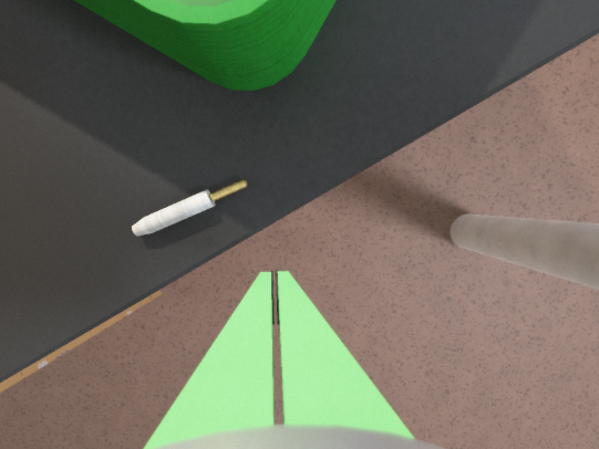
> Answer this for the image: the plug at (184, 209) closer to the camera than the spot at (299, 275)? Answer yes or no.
Yes.
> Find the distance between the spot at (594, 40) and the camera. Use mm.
The spot at (594, 40) sits about 926 mm away.
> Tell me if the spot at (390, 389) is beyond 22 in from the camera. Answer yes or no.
Yes.
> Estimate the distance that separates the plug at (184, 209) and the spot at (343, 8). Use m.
Estimated: 0.112 m.
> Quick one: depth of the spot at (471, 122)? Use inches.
Looks like 37.3 in.
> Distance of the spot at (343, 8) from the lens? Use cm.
Roughly 16.5 cm.
